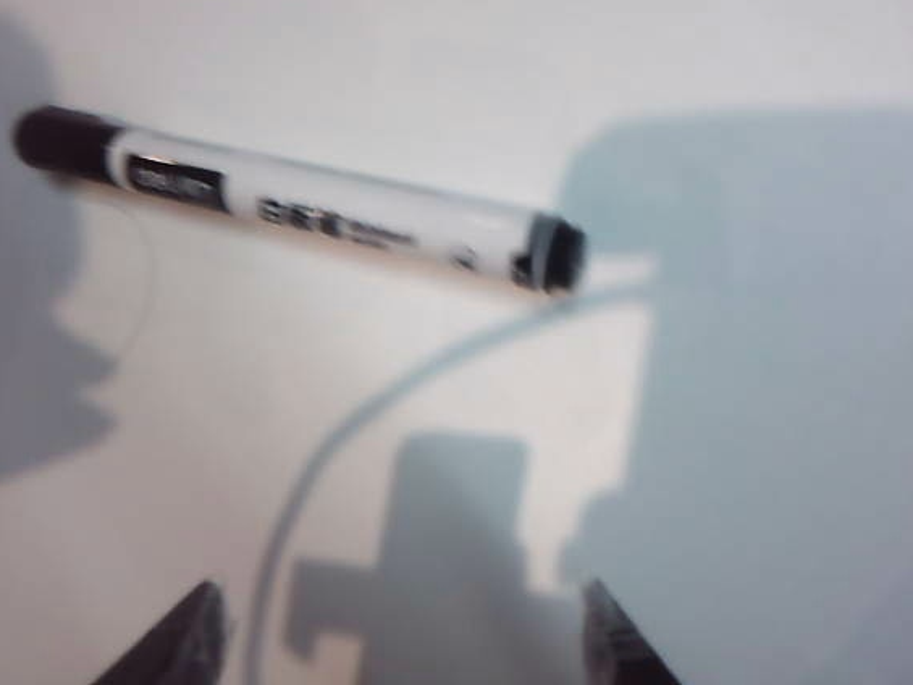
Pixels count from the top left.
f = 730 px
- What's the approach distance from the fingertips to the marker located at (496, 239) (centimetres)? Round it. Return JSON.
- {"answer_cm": 7}
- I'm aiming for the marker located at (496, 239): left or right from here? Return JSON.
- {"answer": "right"}
